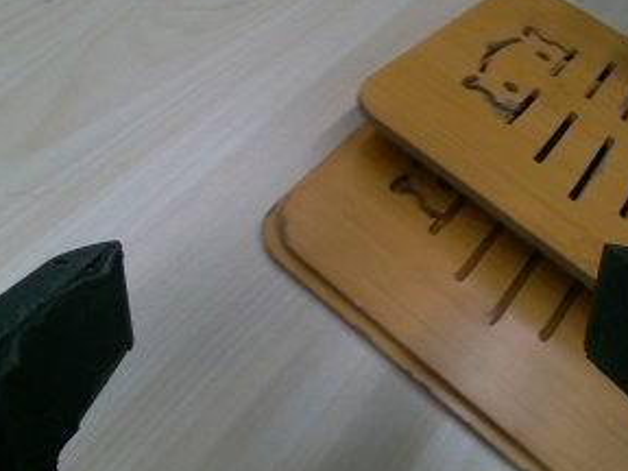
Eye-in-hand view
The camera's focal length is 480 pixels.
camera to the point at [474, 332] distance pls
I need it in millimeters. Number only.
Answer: 143
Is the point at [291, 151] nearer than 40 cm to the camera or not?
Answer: Yep.
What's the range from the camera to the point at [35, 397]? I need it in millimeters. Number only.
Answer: 61
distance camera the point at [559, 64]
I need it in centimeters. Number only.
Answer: 18.7
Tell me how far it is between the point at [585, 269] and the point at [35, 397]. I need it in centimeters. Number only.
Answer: 13.2
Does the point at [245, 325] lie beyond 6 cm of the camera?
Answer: Yep.
